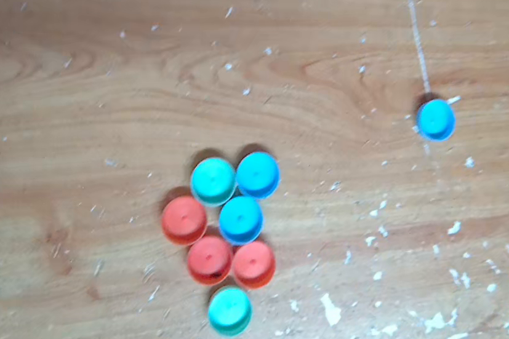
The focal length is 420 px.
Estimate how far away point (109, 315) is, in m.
0.236
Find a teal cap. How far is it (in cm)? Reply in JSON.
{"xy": [231, 312], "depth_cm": 24.8}
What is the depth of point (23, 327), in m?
0.225
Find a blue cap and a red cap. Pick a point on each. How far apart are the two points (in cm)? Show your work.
Blue cap: at (256, 168), depth ≈ 25.5 cm
Red cap: at (252, 266), depth ≈ 25.2 cm
Offset across the image ≈ 5.5 cm
Depth offset = 25.5 − 25.2 = 0.3 cm
Total distance = √(offset across the image² + depth offset²) = √(5.5² + 0.3²) = 5.5 cm
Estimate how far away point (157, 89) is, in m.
0.246
